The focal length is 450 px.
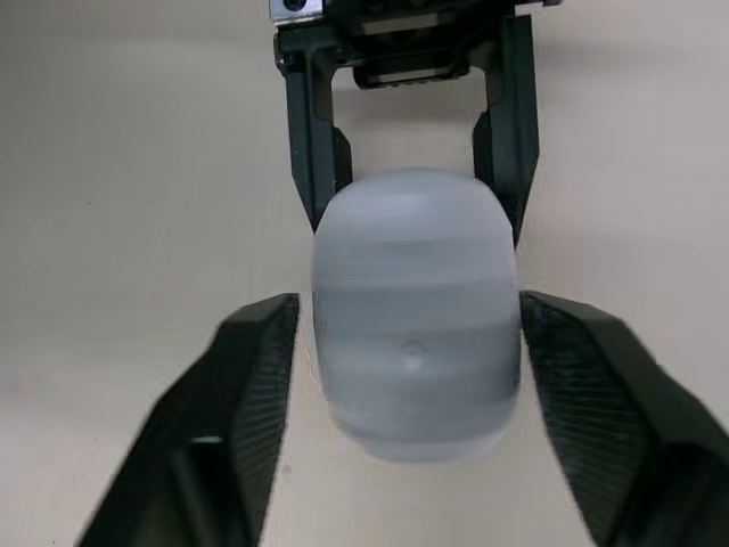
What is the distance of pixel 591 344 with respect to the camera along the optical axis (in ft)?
0.228

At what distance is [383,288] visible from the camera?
0.284 ft

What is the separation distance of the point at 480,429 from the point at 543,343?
0.021 meters

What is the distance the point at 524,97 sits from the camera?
126 mm

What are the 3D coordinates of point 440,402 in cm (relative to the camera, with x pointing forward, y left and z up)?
(8.5, -1.4, -2.5)

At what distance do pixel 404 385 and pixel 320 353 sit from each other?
22 mm

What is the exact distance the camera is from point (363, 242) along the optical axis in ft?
0.294

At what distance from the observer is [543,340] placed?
86mm

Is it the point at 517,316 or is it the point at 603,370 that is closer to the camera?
the point at 603,370

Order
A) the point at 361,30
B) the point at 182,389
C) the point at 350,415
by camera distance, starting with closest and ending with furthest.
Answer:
the point at 182,389, the point at 350,415, the point at 361,30

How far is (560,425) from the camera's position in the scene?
7.8 centimetres

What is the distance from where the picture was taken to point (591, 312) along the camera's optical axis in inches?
3.06

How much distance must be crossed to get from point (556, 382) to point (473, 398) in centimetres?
1.6

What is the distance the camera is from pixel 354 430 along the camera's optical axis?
0.091m

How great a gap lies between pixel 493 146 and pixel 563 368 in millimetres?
75

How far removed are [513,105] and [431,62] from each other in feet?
0.122

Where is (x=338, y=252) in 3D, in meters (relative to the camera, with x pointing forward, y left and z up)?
(0.093, 0.006, 0.005)

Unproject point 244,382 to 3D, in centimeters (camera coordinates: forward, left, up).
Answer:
(6.5, 1.8, -1.6)

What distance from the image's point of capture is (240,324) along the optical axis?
0.250 feet

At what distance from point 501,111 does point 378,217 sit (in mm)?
63

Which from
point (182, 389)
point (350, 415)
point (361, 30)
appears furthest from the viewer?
point (361, 30)

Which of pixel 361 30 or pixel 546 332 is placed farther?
pixel 361 30
